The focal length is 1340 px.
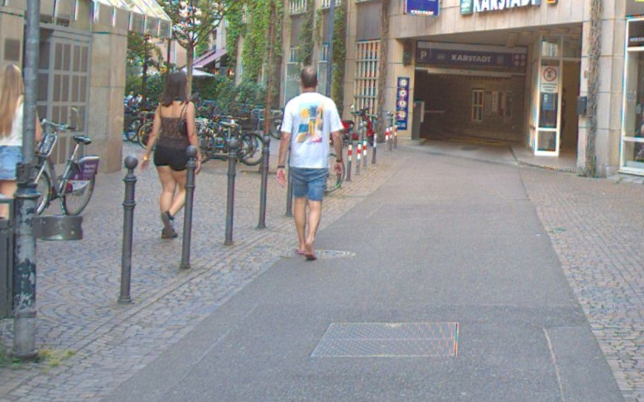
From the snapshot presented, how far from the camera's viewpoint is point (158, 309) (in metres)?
10.1

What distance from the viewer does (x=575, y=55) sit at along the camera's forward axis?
113 ft

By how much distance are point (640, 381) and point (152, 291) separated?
475cm

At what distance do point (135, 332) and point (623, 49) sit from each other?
20333mm

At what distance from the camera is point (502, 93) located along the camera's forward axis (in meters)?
47.0

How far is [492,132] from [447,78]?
209 inches

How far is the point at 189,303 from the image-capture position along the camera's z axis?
34.9ft

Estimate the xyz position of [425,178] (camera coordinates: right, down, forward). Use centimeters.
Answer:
(206, -42, 2679)

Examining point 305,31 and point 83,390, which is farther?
point 305,31

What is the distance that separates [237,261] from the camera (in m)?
13.0

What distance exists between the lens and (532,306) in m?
9.98

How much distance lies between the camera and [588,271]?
39.5ft

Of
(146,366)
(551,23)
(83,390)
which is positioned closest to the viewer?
(83,390)

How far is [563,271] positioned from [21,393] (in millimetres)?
5897

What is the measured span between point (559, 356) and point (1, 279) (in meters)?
3.36

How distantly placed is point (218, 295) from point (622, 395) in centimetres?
471

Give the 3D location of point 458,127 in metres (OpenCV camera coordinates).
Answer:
(5.24, -2.66, 51.26)

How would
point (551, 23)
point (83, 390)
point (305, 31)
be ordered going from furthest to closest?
1. point (305, 31)
2. point (551, 23)
3. point (83, 390)

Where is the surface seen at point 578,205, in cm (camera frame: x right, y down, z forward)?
(382, 8, 1978)

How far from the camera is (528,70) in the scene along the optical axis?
42.6 m

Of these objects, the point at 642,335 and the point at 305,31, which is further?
the point at 305,31

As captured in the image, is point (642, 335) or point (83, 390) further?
point (642, 335)

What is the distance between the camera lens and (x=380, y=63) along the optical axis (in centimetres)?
4532
